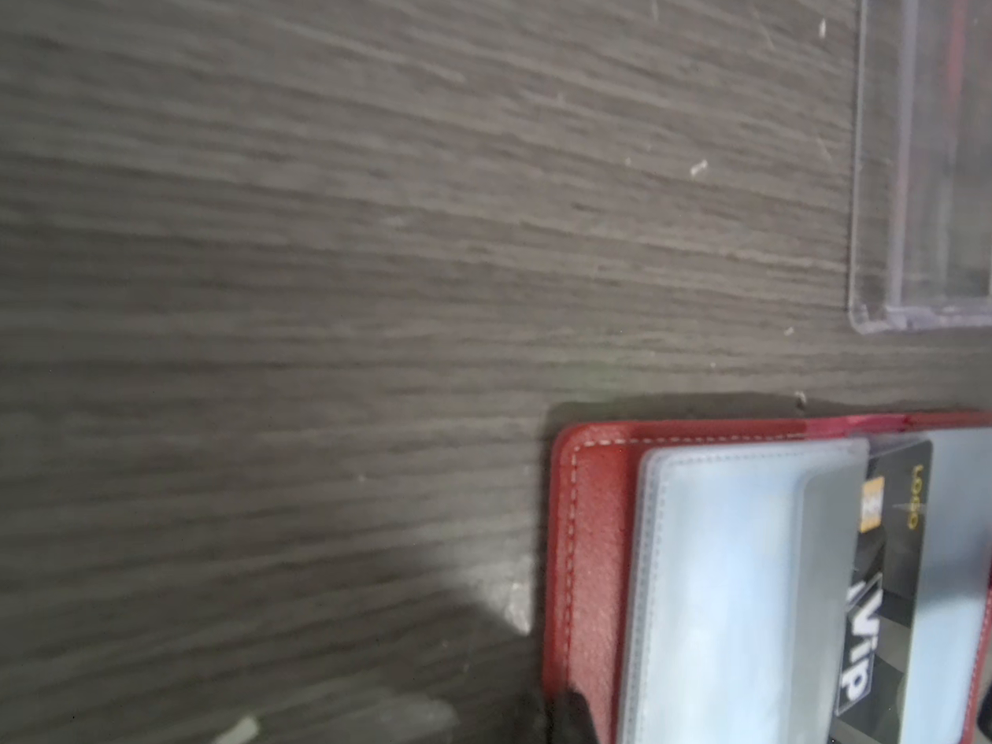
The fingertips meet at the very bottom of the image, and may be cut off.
What's the remaining forward stroke to the card at 886,597? No need to be exact.
Roughly 4 cm ahead of the tips.
Need the left-right offset of the card at 886,597 wrt the fingertips. No need to be exact.
Approximately 9 cm to the right.
